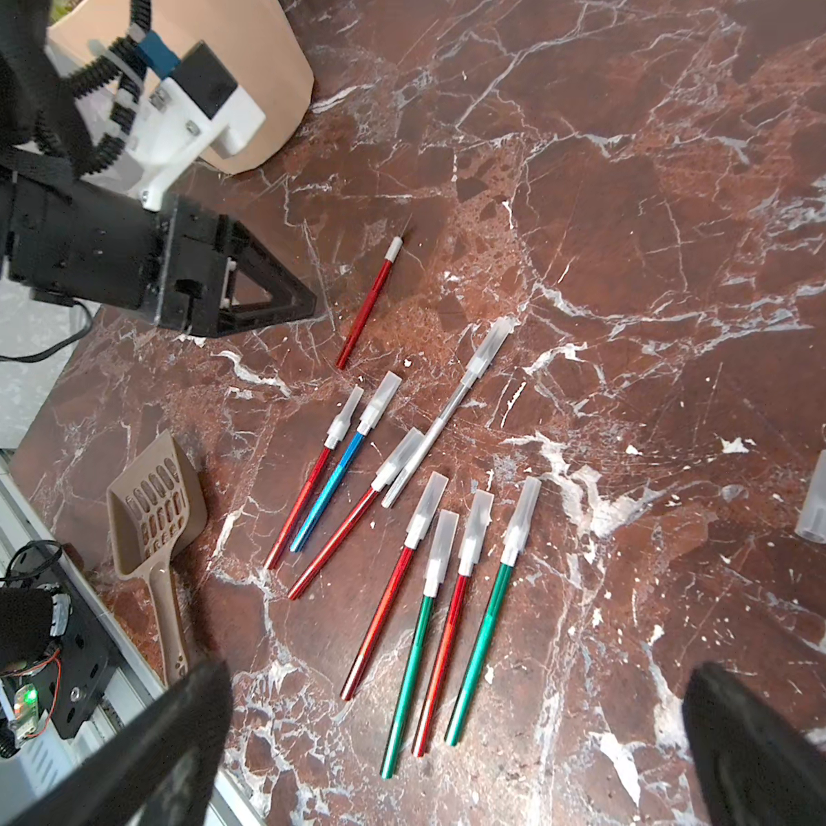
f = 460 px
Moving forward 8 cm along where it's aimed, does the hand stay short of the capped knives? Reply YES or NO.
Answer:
YES
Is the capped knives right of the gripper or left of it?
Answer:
right
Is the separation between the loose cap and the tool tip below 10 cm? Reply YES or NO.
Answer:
NO
